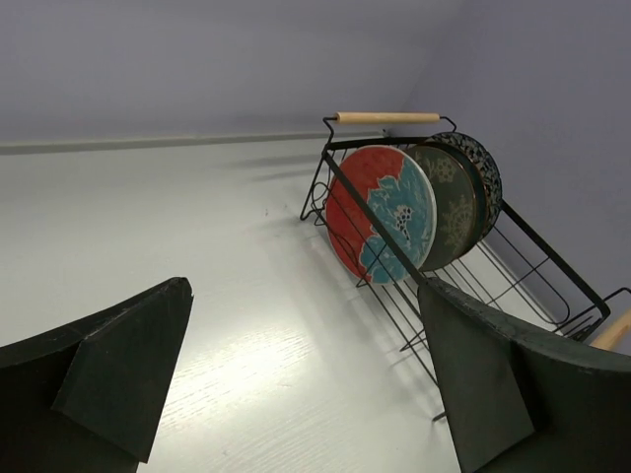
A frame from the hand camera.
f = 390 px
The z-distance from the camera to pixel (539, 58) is 0.745 m.
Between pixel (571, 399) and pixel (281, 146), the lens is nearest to pixel (571, 399).
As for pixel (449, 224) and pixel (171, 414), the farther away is pixel (449, 224).
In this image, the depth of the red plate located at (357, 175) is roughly 0.603 m.
